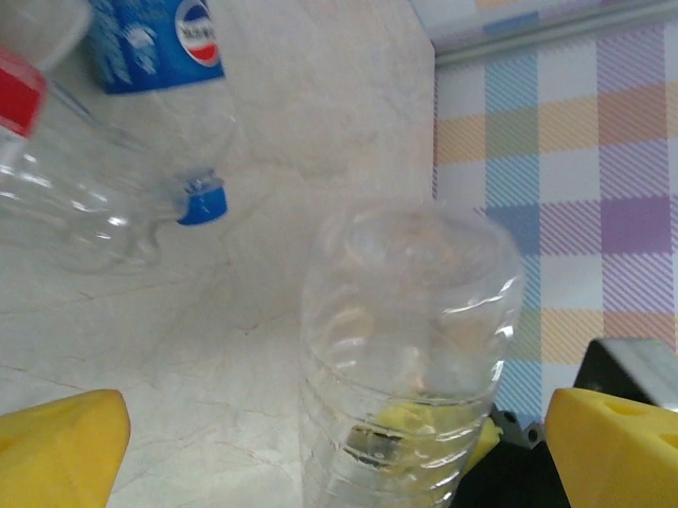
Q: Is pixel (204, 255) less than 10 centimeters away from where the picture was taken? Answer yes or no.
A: No
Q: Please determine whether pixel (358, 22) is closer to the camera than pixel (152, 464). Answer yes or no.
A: No
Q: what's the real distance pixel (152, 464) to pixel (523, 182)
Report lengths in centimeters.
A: 69.2
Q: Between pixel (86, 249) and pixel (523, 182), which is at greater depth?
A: pixel (523, 182)
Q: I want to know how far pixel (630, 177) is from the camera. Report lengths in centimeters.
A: 63.9
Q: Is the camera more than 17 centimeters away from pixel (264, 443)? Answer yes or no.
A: Yes
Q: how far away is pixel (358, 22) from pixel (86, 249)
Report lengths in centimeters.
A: 39.8
